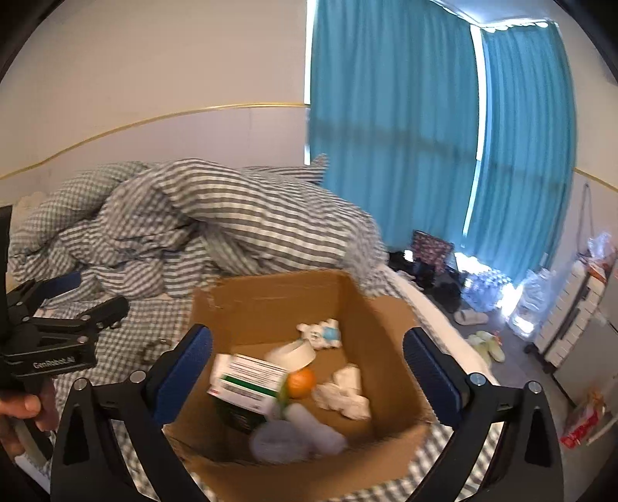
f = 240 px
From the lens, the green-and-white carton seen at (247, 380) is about 26.3 cm away.
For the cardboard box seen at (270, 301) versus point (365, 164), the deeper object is point (365, 164).
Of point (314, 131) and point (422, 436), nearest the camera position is point (422, 436).
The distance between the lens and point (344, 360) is 39.9 cm.
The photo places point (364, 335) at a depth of 33.2 cm.
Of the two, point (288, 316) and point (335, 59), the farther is point (335, 59).
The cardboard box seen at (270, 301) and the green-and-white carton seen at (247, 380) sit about 16.0 cm from each other.
